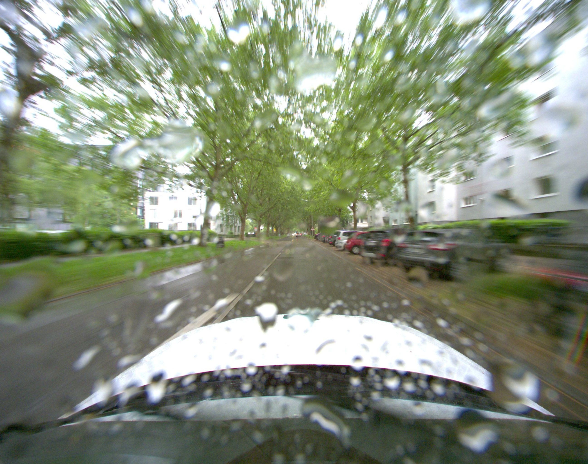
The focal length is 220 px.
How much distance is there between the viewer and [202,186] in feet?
64.5

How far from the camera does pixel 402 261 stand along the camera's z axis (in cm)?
720

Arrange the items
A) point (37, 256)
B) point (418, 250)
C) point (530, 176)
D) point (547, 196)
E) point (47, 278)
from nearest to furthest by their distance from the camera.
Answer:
point (418, 250) < point (47, 278) < point (37, 256) < point (547, 196) < point (530, 176)

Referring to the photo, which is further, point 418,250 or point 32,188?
point 32,188

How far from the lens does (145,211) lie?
56.8m

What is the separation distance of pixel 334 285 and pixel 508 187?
21760mm

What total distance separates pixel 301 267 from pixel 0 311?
834 cm

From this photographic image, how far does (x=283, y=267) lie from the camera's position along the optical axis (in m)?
10.2

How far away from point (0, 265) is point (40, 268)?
8.35 ft

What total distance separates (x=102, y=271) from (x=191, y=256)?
5286 millimetres

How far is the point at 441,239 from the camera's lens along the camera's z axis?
21.7ft

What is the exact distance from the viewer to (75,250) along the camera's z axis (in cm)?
1394

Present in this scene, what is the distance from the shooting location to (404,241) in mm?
7200

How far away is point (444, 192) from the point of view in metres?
25.2

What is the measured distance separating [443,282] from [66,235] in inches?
792

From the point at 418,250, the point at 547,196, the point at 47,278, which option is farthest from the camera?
the point at 547,196

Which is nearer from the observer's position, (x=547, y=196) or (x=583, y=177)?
(x=583, y=177)

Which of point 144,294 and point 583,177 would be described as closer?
point 144,294

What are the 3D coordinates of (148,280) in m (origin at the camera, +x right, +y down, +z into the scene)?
(-6.16, 2.04, 9.06)

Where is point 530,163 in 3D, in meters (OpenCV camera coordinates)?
(16.65, -4.74, 15.76)

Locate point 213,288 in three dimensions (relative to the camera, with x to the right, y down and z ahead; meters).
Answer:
(-2.45, 1.67, 6.39)

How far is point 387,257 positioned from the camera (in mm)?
9318

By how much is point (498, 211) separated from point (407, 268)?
20052 mm
